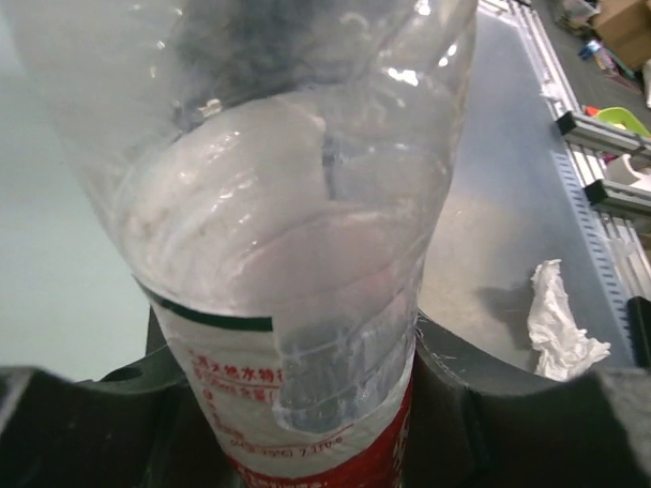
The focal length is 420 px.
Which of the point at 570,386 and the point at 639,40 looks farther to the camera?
the point at 639,40

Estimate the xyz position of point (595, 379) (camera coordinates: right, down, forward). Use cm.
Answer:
(2.3, 1.2, 3.6)

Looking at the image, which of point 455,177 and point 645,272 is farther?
point 645,272

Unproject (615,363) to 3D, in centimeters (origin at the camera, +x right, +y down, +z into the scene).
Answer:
(31.3, 12.9, 44.6)

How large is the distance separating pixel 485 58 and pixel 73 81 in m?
0.559

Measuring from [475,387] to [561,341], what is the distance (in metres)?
0.414

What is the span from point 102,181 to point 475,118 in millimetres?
448

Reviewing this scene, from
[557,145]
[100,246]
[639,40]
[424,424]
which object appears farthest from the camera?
[639,40]

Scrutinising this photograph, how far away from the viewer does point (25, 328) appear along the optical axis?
9.71 inches

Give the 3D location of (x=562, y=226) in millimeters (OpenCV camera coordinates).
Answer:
(298, -22, 521)

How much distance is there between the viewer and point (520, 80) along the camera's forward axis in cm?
64.6

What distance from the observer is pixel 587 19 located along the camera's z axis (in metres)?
3.418

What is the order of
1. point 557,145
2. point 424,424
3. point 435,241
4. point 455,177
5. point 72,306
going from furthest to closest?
point 557,145
point 455,177
point 435,241
point 72,306
point 424,424

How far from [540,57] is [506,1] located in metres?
0.137

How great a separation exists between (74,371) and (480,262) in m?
0.360

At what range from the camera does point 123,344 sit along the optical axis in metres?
0.265

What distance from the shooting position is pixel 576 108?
2.271ft

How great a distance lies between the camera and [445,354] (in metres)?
0.085

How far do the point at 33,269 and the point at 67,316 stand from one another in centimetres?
3.8

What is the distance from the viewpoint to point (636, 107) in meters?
3.210

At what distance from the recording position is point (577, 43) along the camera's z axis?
3310 mm

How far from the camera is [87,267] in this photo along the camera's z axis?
0.904ft

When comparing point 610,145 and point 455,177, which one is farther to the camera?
point 610,145
